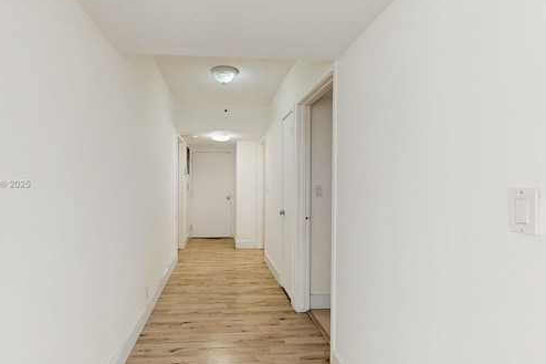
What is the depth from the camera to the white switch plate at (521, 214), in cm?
80.2
